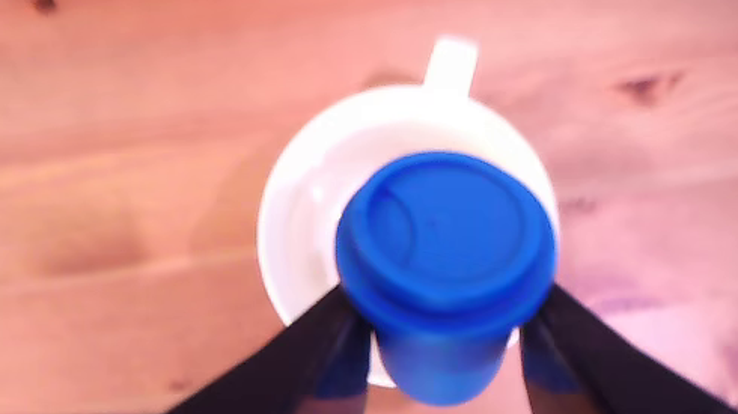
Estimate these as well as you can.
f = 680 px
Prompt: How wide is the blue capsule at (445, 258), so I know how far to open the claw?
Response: 2.9 cm.

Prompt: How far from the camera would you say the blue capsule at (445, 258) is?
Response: 9.5 cm.

